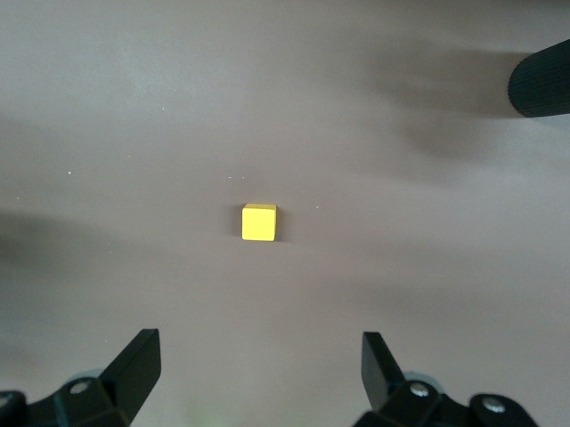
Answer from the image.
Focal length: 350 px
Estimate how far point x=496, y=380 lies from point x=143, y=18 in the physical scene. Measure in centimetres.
~85.2 cm

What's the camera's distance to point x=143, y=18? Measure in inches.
~20.3 in

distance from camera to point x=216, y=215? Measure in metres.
~0.571 m

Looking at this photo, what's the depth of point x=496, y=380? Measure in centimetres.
~62.1 cm

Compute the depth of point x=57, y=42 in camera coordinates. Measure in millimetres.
~523 mm

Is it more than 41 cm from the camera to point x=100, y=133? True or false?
true

